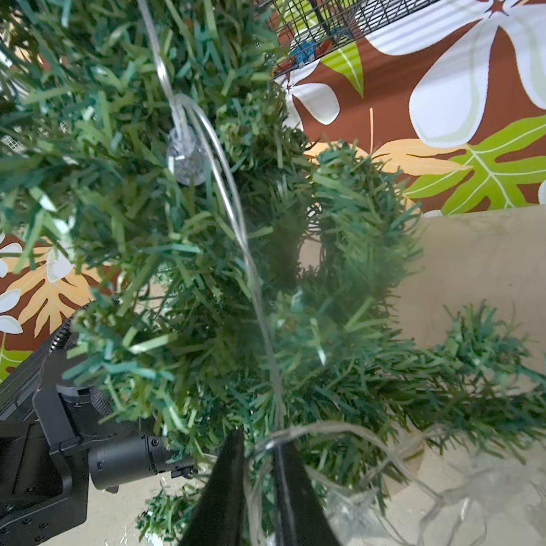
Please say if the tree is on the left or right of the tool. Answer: left
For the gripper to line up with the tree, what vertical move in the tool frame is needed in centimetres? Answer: 6.9 centimeters up
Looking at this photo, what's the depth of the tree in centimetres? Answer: roughly 8.4 centimeters
